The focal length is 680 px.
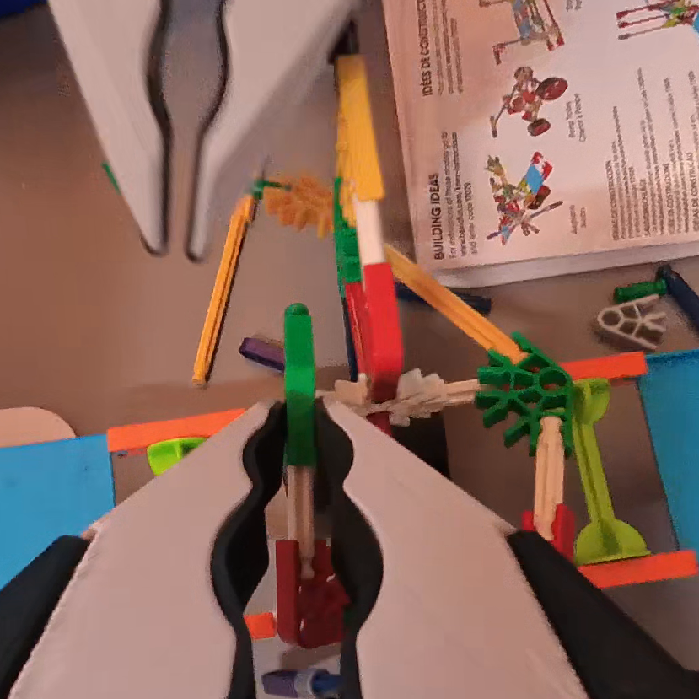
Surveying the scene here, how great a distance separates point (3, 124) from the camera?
0.362 m

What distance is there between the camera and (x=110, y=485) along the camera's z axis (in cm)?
16.7

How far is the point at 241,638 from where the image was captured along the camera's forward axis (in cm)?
7.3

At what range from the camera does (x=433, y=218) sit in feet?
0.948

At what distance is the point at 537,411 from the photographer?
17.2 centimetres

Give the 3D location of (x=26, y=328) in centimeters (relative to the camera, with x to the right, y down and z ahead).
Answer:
(-14.8, -0.5, 30.5)

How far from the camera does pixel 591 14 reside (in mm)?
317

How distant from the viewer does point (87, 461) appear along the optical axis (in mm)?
169

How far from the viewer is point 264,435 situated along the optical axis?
117 millimetres

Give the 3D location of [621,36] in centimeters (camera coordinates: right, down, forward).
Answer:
(10.6, -11.8, 30.9)

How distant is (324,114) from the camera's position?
0.335m

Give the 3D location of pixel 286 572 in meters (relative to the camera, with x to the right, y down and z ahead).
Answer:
(-0.014, 0.049, 0.137)
